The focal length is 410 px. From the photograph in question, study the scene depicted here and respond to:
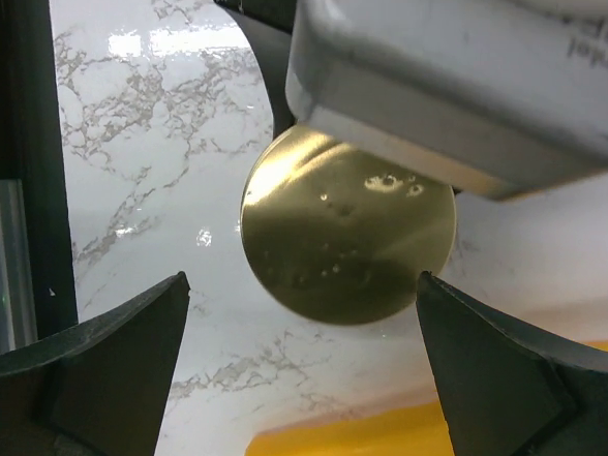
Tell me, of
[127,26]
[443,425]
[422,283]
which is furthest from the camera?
[127,26]

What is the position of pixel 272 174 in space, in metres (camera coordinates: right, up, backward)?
(-0.012, 0.020, -0.151)

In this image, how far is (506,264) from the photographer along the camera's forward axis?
22.1 centimetres

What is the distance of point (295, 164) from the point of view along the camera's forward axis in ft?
0.493

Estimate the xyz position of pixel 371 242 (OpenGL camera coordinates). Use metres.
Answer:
(0.026, -0.006, -0.154)

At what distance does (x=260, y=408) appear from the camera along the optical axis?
0.233 m

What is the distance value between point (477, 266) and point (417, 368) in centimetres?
6.7

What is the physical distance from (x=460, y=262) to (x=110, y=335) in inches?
7.24

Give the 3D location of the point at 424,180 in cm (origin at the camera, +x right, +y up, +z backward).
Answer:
(4.5, 1.8, -15.1)

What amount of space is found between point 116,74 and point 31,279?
134mm

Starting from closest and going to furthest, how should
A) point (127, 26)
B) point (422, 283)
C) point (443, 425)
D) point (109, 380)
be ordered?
point (109, 380)
point (422, 283)
point (443, 425)
point (127, 26)

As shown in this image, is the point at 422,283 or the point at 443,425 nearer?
the point at 422,283

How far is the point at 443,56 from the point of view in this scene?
39 mm

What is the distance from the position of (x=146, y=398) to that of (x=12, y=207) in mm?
186

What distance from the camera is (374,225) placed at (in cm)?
15.3

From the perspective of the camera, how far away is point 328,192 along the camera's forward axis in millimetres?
151

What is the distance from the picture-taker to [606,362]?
0.072 m

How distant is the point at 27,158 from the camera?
234 mm

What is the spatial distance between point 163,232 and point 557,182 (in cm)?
20.7

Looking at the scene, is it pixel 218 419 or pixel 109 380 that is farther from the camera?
pixel 218 419

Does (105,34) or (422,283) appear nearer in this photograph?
(422,283)

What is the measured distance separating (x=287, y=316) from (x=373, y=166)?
4.40 inches

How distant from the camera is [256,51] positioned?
5.26 inches
